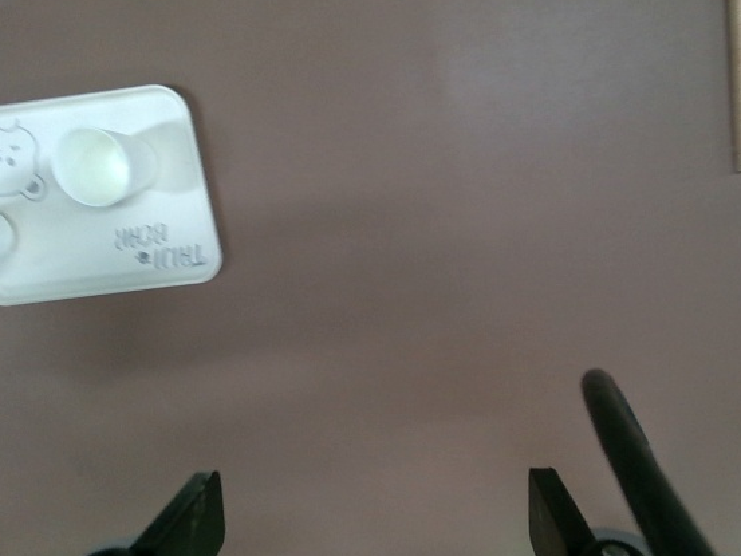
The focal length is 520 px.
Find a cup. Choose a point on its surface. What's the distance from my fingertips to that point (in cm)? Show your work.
Where the fingertips would meet: pixel (375, 476), depth ≈ 16.4 cm
Cup: pixel (101, 165), depth ≈ 55.5 cm
Ahead = object depth - fingertip depth = 55.5 - 16.4 = 39.1 cm
Right of the fingertips ≈ -32.2 cm
Down from the fingertips ≈ -19.1 cm
Distance = √(ahead² + right² + down²) = √(39.1² + (-32.2)² + (-19.1)²) = 54.1 cm
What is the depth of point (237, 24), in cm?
54.1
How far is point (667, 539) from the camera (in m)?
0.098
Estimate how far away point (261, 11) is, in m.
0.537
